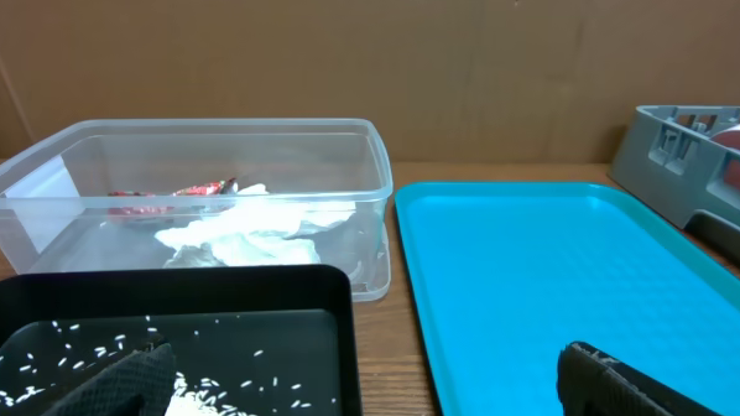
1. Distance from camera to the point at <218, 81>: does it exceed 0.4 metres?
Yep.
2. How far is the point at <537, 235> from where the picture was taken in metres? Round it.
0.45 metres.
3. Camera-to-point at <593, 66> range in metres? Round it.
0.57 metres.
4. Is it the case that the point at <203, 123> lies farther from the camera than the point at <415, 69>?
Nope.
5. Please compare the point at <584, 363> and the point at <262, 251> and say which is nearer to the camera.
The point at <584, 363>.
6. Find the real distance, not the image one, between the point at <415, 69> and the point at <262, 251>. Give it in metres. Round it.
0.36 metres.
